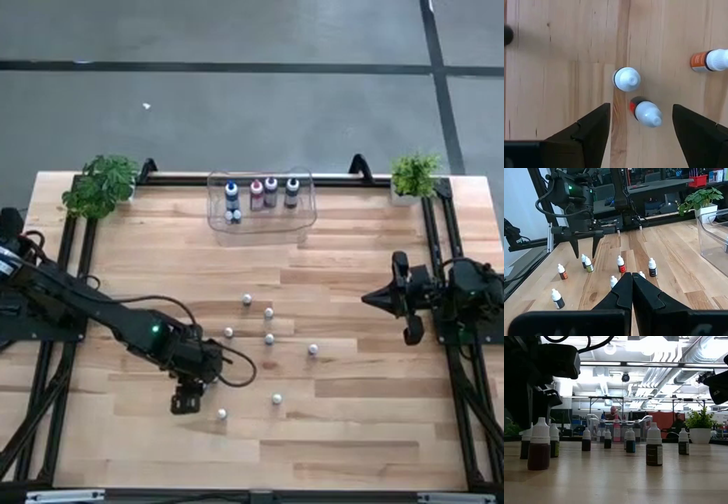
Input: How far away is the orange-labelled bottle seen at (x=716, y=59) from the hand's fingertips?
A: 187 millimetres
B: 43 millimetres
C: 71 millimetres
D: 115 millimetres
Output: C
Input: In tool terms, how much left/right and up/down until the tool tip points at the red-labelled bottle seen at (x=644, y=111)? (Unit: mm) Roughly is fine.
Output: left: 0 millimetres; up: 2 millimetres
